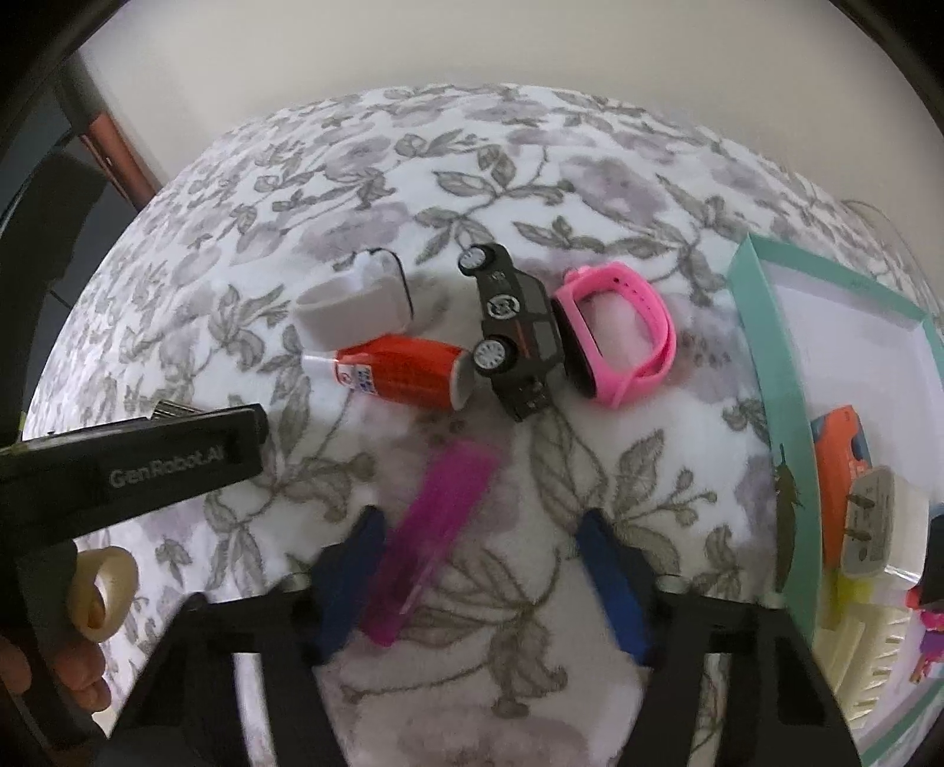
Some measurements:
For reaching the teal tray located at x=767, y=378, does the magenta bar go up or down in the picture? Up.
The teal tray located at x=767, y=378 stays where it is. Does the magenta bar need to be moved left or right to reach it? Right.
Moving the toy car toward the teal tray located at x=767, y=378: is that a move to the left or to the right in this view? Right.
Is the magenta bar too wide for a parallel gripper with a 4 cm stroke? No.
Judging by the image, which way, down or up, should the toy car go to reach the magenta bar? Down.
